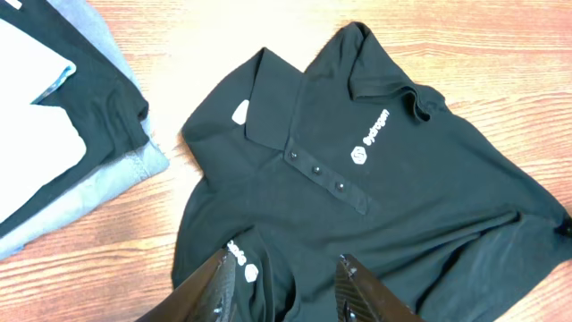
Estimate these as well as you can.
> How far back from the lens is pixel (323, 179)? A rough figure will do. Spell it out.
Thirty-seven centimetres.
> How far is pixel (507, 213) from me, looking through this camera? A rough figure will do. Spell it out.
Forty-five centimetres.
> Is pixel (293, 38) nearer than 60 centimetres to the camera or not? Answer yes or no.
Yes.
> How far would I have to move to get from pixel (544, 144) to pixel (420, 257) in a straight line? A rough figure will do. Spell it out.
Thirty-five centimetres.
